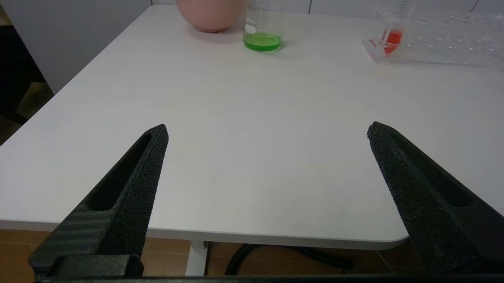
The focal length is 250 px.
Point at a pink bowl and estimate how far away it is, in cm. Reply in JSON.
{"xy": [212, 15], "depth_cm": 47.5}
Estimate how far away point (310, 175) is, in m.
0.267
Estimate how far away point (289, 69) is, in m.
0.425
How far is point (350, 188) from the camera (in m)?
0.257
